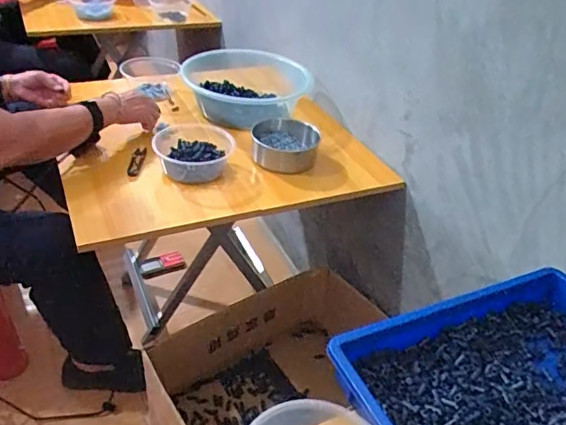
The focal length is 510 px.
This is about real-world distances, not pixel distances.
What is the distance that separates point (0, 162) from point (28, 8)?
858 mm

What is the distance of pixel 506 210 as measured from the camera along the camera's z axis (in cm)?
80.6

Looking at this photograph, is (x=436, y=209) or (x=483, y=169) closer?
(x=483, y=169)

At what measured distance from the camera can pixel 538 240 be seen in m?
0.75

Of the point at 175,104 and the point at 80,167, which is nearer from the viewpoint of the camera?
the point at 80,167

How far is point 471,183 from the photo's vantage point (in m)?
0.86

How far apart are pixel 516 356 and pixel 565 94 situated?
1.128 feet

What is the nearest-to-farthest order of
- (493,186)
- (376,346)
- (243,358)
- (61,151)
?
(376,346)
(493,186)
(61,151)
(243,358)

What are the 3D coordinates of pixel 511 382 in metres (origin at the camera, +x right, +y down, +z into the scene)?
(0.264, 0.197, 0.607)

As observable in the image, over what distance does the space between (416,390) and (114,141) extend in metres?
0.76

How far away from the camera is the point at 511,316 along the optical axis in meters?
0.69

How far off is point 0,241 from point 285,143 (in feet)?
1.90

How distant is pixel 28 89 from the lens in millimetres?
1115

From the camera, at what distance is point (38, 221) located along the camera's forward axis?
2.987 feet

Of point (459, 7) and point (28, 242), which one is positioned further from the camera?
point (28, 242)

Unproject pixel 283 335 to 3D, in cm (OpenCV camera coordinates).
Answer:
(0.1, 29.3, 121.5)

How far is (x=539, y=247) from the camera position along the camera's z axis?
0.75m

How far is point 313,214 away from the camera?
148.2 cm

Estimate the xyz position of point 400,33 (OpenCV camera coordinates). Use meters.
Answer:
(0.225, -0.344, 0.995)

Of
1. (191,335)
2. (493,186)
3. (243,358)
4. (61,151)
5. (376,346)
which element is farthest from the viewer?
(243,358)

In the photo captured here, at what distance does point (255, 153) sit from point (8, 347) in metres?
0.71

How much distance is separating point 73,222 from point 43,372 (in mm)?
574

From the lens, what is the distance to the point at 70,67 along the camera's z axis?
7.435ft
